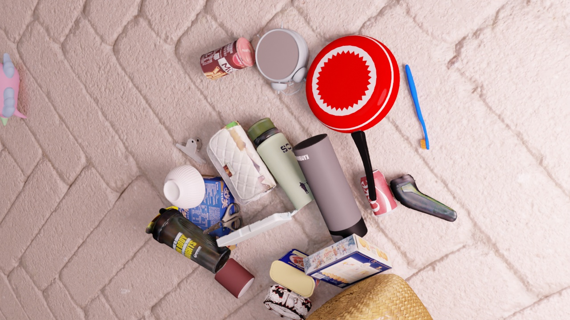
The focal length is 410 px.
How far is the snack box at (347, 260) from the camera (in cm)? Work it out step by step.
Edge pixels: (308, 275), (378, 247)
Physical size across the view ≈ 16.9 cm
Size in pixels = sqrt((378 - 308)^2 + (275 - 247)^2) = 75 px
Distance from the camera = focal length * physical size / size in pixels = 410 * 16.9 / 75 = 92.4 cm
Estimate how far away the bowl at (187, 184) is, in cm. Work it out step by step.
Edge pixels: (184, 164), (184, 208)
Physical size across the view ≈ 11.4 cm
Size in pixels = 208 - 164 = 44 px
Distance from the camera = focal length * physical size / size in pixels = 410 * 11.4 / 44 = 106.2 cm
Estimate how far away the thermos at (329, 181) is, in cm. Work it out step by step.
Edge pixels: (307, 138), (350, 235)
Physical size across the view ≈ 23.5 cm
Size in pixels = sqrt((350 - 307)^2 + (235 - 138)^2) = 106 px
Distance from the camera = focal length * physical size / size in pixels = 410 * 23.5 / 106 = 90.9 cm
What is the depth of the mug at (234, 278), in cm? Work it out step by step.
Edge pixels: (222, 267), (248, 289)
Physical size across the view ≈ 9.3 cm
Size in pixels = sqrt((248 - 222)^2 + (289 - 267)^2) = 34 px
Distance from the camera = focal length * physical size / size in pixels = 410 * 9.3 / 34 = 112.1 cm
